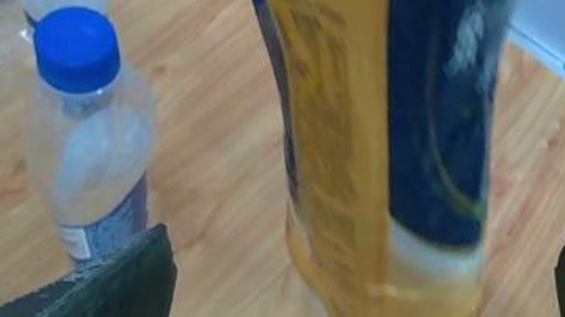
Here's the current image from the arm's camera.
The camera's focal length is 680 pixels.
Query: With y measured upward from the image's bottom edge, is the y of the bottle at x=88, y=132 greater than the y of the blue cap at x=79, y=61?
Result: No.
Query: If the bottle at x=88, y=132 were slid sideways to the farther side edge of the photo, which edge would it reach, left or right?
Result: Right.
